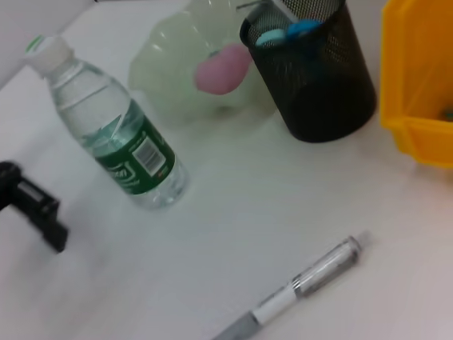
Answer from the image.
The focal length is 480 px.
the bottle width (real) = 6cm
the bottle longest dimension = 18cm
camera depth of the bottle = 39cm
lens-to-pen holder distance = 36cm
